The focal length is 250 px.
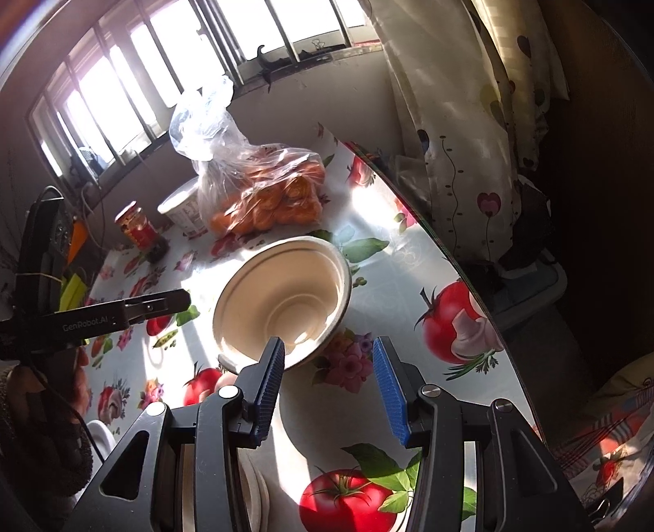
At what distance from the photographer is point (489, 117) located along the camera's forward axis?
24.8 centimetres

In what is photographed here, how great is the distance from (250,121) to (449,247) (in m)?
0.526

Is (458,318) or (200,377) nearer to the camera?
(458,318)

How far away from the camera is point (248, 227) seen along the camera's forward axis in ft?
1.190

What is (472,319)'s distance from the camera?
0.168 meters

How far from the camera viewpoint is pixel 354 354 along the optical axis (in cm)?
19.8

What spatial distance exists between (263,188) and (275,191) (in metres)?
0.016

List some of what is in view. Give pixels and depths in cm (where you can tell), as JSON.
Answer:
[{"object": "bowl", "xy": [285, 294], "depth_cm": 25.0}, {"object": "barred window", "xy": [162, 66]}, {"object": "patterned curtain", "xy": [470, 135], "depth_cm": 28.7}]

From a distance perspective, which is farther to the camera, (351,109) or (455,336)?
(351,109)

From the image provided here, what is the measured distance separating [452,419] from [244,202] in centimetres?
35.4

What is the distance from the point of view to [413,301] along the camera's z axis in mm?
209

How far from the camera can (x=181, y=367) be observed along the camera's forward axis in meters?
0.248

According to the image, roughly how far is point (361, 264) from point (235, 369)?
16.0 cm

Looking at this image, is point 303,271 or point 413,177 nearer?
point 303,271

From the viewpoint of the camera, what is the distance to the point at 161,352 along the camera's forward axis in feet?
0.903

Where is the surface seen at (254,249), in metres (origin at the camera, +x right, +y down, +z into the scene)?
(-0.102, -0.040, 0.346)

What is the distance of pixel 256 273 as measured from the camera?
0.243 m

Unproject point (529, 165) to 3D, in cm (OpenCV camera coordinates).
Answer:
(60.6, -33.6, 51.2)
